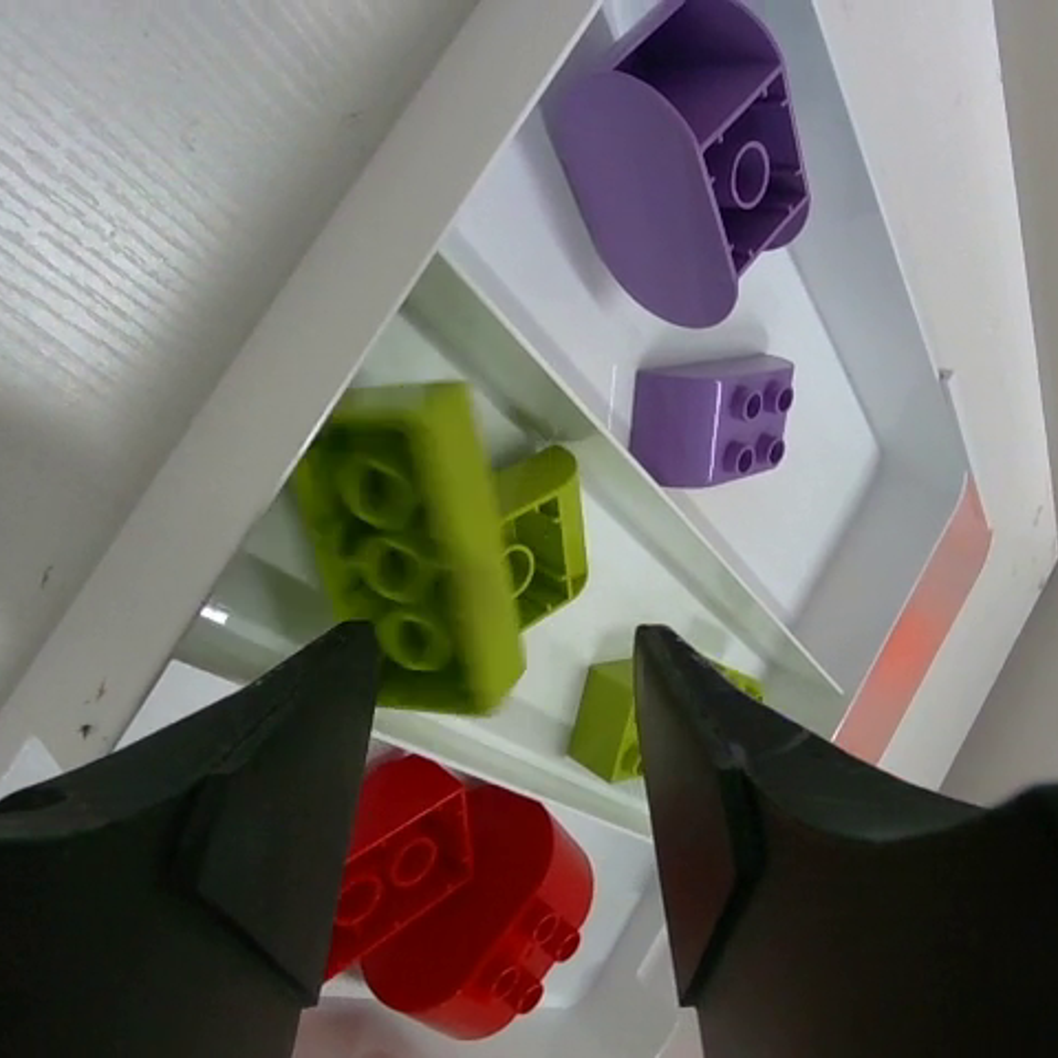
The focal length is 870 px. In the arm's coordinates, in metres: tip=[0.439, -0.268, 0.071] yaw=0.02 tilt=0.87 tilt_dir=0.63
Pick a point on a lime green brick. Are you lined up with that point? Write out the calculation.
Lime green brick: pixel (391, 486)
Going straight down, the gripper lands at: (477, 614)
Gap right in the picture ~ -0.007 m
Gap up in the picture ~ 0.023 m
Picture right, in the arm's axes = (cos(yaw), sin(yaw)) = (cos(0.02), sin(0.02)) = (1.000, 0.020)
Picture up, in the arm's axes = (-sin(yaw), cos(yaw)) = (-0.020, 1.000)
Move = gap right * picture right + gap up * picture up = -0.007 * (1.000, 0.020) + 0.023 * (-0.020, 1.000) = (-0.007, 0.023) m
Goal = tip + move = (0.439, -0.268) + (-0.007, 0.023) = (0.432, -0.245) m
Length of the move = sqrt((-0.007)**2 + 0.023**2) = 0.024 m
Lined up (within 0.02 m)? 0.024 >= 0.02, so no
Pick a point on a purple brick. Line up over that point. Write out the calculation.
Purple brick: pixel (708, 419)
Going straight down, the gripper lands at: (477, 614)
Gap right in the picture ~ 0.105 m
Gap up in the picture ~ 0.008 m
Picture right, in the arm's axes = (cos(yaw), sin(yaw)) = (cos(0.02), sin(0.02)) = (1.000, 0.020)
Picture up, in the arm's axes = (-sin(yaw), cos(yaw)) = (-0.020, 1.000)
Move = gap right * picture right + gap up * picture up = 0.105 * (1.000, 0.020) + 0.008 * (-0.020, 1.000) = (0.105, 0.010) m
Goal = tip + move = (0.439, -0.268) + (0.105, 0.010) = (0.544, -0.258) m
Length of the move = sqrt(0.105**2 + 0.010**2) = 0.105 m
Lined up already (within 0.02 m)? 0.105 >= 0.02, so no
